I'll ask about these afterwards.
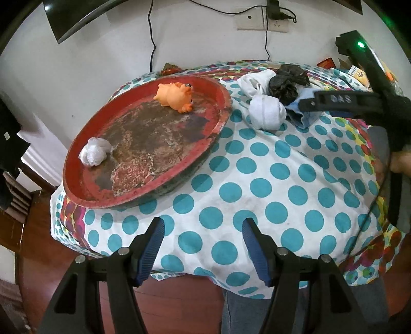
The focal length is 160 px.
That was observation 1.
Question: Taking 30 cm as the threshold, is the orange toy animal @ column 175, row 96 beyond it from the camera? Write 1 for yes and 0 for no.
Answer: 0

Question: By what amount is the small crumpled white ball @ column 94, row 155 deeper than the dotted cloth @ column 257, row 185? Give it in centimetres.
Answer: 4 cm

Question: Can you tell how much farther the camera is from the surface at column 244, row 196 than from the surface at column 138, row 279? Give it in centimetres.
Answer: 10 cm

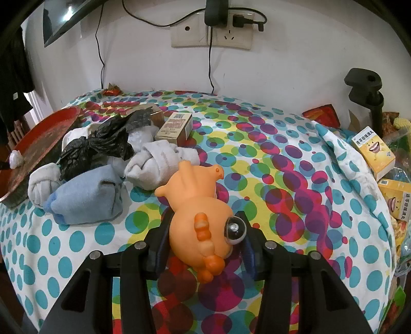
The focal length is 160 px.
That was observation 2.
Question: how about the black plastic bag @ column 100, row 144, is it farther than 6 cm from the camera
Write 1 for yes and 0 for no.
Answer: 1

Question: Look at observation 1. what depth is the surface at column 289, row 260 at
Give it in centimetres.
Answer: 6 cm

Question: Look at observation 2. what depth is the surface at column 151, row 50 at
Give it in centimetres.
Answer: 28 cm

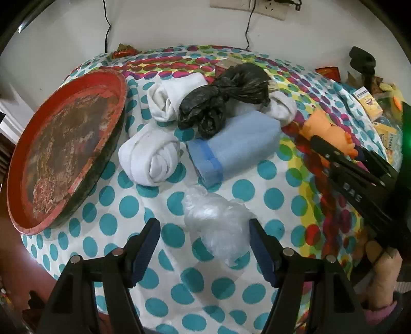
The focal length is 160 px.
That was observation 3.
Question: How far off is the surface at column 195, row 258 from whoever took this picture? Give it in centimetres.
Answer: 14 cm

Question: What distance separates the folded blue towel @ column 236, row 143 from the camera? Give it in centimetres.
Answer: 14 cm

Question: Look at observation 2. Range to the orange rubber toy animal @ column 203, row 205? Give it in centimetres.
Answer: 9 cm

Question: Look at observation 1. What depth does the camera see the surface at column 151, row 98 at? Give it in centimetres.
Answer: 34 cm

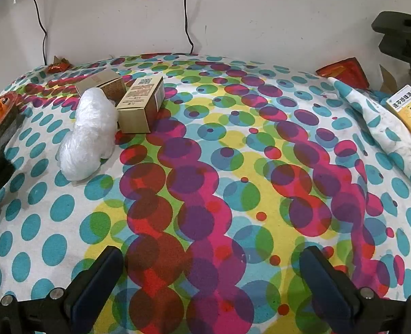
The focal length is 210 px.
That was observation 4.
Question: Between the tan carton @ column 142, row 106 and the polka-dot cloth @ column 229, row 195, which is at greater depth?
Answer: the tan carton

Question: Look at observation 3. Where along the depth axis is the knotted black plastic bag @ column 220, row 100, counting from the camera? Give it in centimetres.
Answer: 15 cm

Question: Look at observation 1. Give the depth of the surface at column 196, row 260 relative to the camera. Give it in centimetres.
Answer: 14 cm

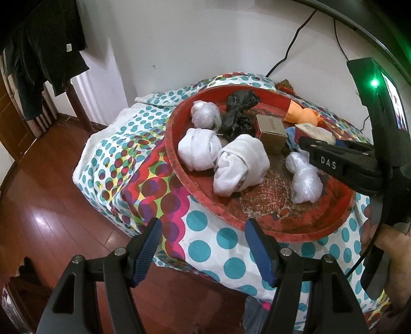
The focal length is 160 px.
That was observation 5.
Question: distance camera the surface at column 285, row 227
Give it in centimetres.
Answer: 17 cm

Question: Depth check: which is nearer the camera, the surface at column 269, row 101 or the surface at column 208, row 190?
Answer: the surface at column 208, row 190

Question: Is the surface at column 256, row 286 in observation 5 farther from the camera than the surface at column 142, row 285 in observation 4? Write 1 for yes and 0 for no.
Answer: 1

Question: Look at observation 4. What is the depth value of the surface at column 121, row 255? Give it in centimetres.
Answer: 10 cm

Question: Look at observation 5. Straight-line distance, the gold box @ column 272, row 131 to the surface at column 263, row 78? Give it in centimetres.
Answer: 29 cm

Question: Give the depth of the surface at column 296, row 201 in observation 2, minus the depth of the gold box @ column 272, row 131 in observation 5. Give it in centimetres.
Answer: -6 cm

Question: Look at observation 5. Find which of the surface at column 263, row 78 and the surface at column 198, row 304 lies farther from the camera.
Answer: the surface at column 198, row 304

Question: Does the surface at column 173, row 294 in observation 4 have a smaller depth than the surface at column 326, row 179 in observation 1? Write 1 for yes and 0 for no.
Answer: 1

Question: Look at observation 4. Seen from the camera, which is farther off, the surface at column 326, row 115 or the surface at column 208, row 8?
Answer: the surface at column 208, row 8

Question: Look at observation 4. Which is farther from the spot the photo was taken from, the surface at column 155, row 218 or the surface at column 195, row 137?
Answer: the surface at column 195, row 137

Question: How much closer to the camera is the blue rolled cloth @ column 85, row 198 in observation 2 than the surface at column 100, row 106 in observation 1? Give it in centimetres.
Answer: 40 cm

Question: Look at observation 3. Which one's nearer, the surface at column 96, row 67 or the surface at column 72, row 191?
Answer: the surface at column 72, row 191

